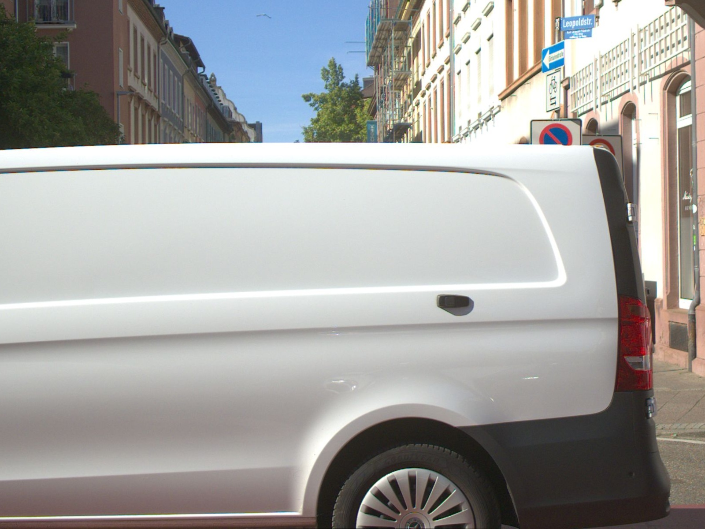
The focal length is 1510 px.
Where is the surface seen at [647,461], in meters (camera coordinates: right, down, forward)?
(1.14, 0.75, 5.81)

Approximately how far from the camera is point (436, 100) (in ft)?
194

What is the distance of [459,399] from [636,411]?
2.26ft

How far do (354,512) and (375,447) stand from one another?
283 millimetres

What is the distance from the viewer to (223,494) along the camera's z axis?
6.01 m

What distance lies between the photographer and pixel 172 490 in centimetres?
606

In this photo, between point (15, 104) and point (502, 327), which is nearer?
point (502, 327)

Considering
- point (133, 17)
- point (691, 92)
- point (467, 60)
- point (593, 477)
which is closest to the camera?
point (593, 477)

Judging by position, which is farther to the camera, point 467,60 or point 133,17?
point 133,17

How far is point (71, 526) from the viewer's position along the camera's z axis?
616 centimetres

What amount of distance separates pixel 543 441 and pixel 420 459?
19.2 inches

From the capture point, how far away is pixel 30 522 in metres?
6.14

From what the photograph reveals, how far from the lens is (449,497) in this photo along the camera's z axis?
5.86m

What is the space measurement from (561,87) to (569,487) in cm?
2276

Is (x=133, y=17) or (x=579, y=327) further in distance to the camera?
(x=133, y=17)

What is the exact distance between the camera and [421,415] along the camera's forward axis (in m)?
5.89

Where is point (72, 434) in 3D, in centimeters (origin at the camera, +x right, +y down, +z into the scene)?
(-112, 68, 606)

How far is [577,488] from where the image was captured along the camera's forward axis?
6056 millimetres

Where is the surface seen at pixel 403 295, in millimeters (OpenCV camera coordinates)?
(202, 122, 5982)

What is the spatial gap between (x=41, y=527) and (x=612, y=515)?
2.29 meters

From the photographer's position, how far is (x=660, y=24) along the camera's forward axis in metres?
19.8

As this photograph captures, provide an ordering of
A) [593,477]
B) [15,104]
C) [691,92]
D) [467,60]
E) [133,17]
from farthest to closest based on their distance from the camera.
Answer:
[133,17] > [467,60] > [15,104] > [691,92] > [593,477]

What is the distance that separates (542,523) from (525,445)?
343mm
